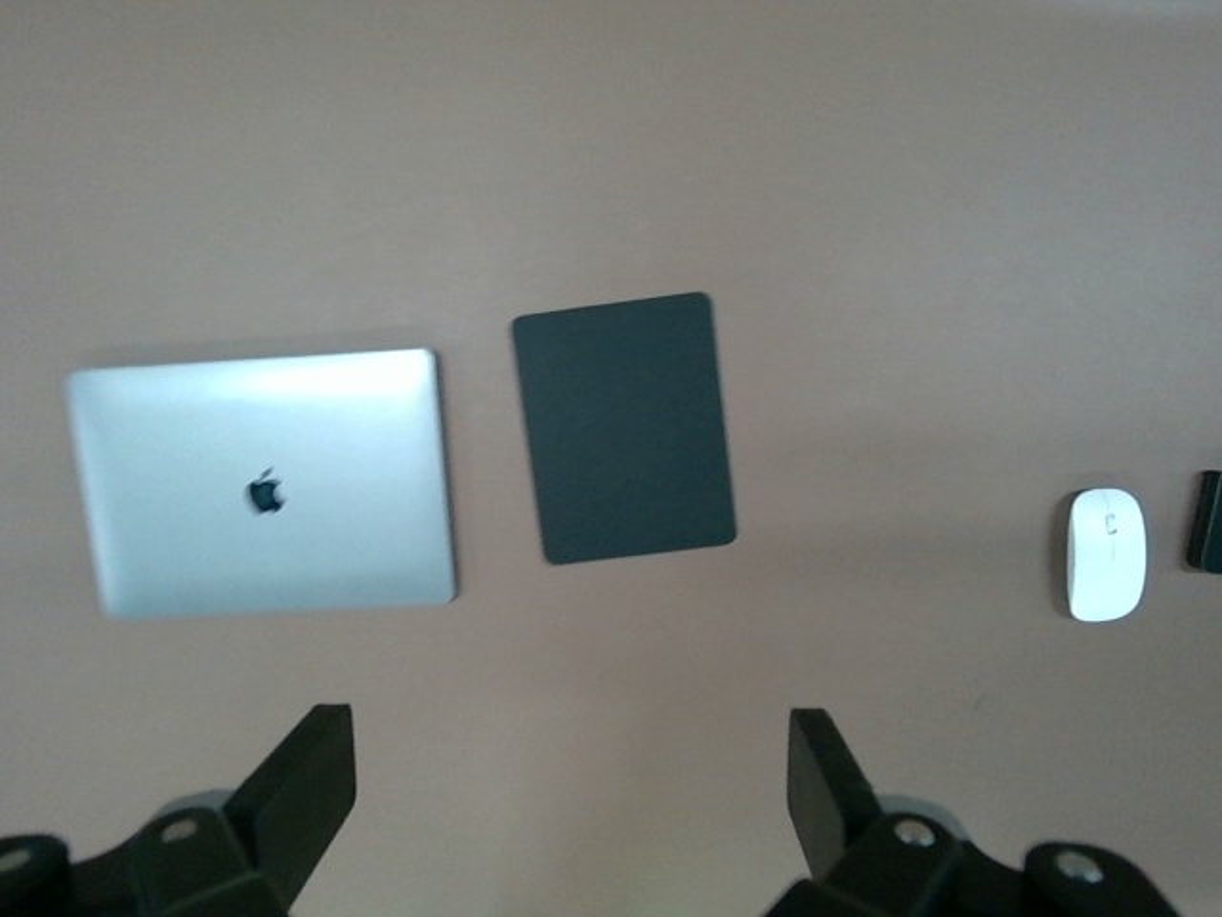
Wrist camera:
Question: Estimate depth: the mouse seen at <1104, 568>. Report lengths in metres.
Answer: 0.599 metres

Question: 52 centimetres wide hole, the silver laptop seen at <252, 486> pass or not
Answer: yes

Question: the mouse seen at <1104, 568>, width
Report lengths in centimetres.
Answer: 6.3 centimetres

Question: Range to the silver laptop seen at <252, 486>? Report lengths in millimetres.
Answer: 613 millimetres

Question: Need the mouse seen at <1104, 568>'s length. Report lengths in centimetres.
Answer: 11.0 centimetres

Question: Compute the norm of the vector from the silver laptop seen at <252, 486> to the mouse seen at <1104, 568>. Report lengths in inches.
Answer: 27.7 inches

